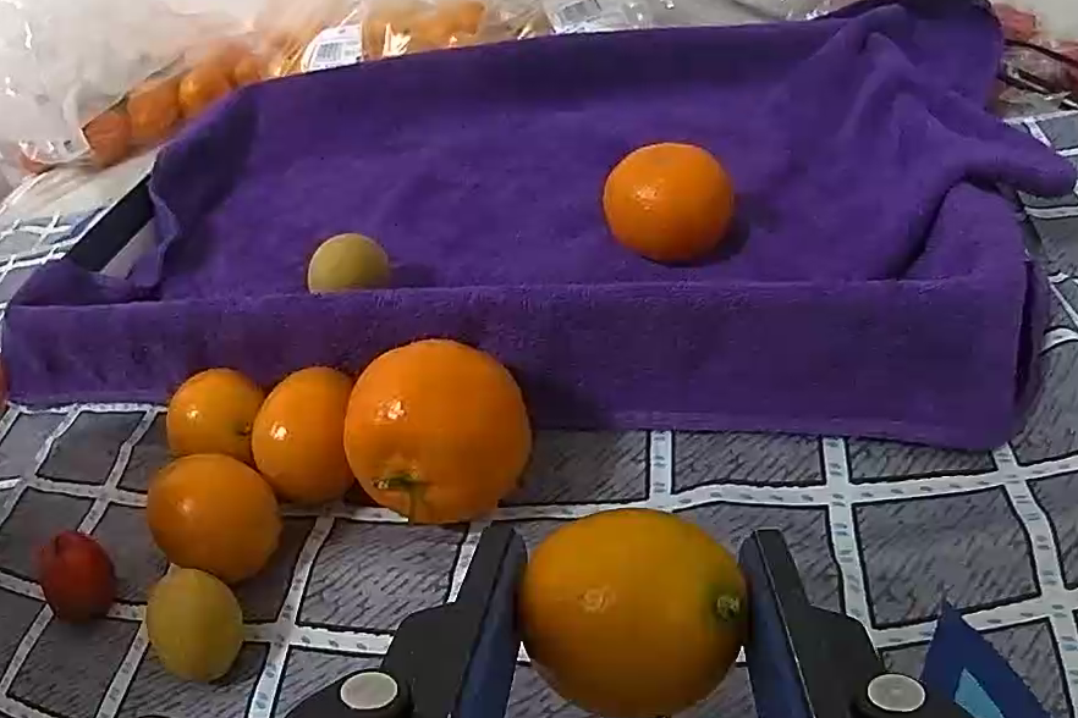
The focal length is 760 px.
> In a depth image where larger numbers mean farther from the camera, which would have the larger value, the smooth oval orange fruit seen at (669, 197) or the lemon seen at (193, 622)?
the smooth oval orange fruit
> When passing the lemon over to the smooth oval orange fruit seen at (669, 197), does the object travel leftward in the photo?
no
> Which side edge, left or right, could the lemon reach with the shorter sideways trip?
left
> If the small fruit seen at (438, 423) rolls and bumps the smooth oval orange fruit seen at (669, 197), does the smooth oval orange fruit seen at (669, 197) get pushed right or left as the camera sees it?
right
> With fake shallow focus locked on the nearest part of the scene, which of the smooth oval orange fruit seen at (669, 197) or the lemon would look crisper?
the lemon
